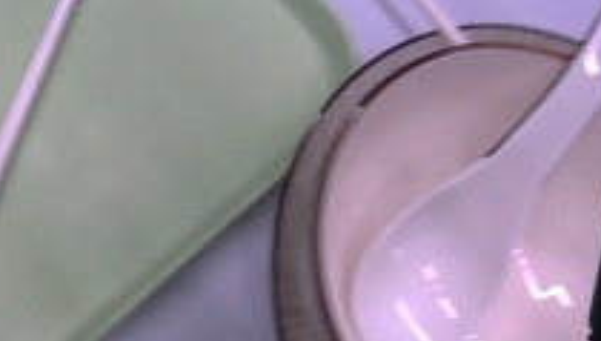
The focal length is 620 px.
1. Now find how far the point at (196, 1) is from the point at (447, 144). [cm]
It comes to 10.6 cm.
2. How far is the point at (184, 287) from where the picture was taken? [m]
I'd estimate 0.203 m.
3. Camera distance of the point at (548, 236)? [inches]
It's about 8.4 in away.
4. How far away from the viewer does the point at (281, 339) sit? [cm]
I'd say 17.7 cm.
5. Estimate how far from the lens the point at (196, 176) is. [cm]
Looks like 21.0 cm.
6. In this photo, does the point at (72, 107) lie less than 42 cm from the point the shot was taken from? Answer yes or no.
Yes
